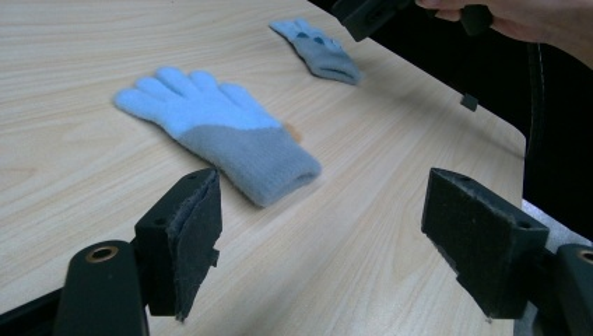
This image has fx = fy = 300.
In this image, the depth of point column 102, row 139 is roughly 16.9 centimeters.
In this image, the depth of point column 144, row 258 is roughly 6.5 centimeters.
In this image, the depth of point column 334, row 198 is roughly 19.8 centimeters.
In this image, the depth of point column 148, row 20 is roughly 27.8 centimeters.
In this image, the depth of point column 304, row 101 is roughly 27.0 centimeters.
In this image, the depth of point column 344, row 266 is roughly 16.4 centimeters.
